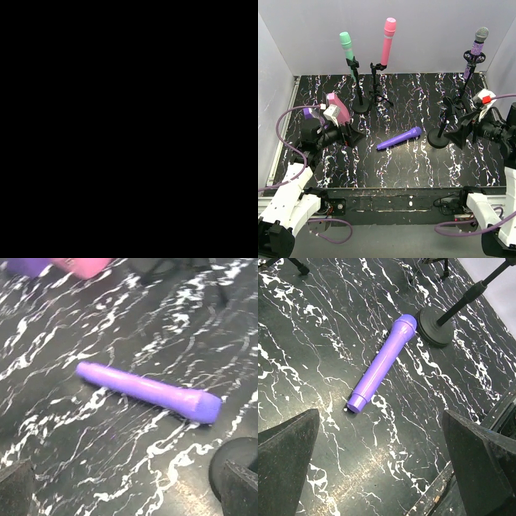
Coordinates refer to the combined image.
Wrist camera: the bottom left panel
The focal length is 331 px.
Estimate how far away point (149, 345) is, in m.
0.566
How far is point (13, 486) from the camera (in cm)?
12.4
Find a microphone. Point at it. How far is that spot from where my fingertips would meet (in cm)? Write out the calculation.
Where the fingertips would meet: at (124, 467), depth ≈ 14.9 cm
Microphone: at (149, 390), depth ≈ 49.9 cm
Forward = object depth - fingertip depth = 49.9 - 14.9 = 35.0 cm
Right of the fingertips ≈ 3.4 cm
Down from the fingertips ≈ -7.0 cm
Total distance = √(forward² + right² + down²) = √(35.0² + 3.4² + (-7.0)²) = 35.9 cm
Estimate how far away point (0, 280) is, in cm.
66.6
